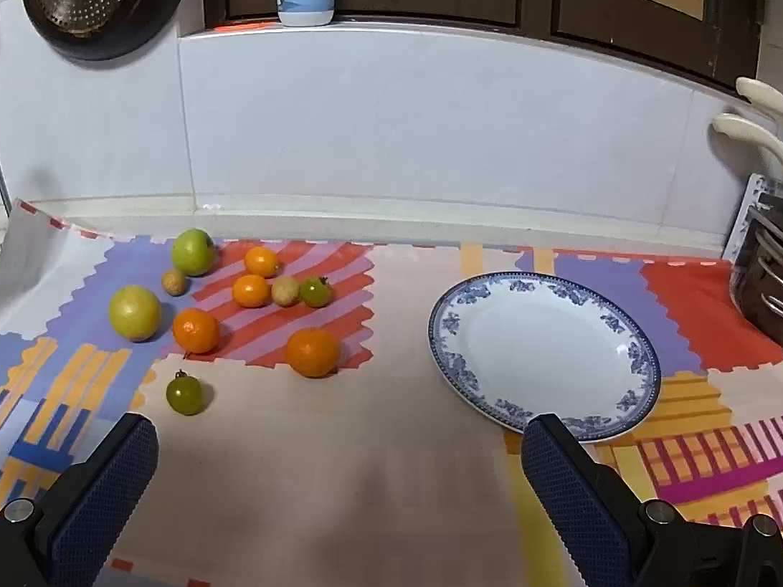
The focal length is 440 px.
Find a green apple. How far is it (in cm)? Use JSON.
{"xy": [192, 251], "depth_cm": 43.1}
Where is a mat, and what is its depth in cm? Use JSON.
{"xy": [334, 473], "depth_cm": 26.3}
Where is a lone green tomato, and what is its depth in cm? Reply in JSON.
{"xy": [185, 392], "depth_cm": 29.4}
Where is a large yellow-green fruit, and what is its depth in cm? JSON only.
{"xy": [135, 313], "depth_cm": 34.4}
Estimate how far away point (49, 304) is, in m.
0.408
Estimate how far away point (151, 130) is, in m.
0.446
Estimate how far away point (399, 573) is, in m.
0.204
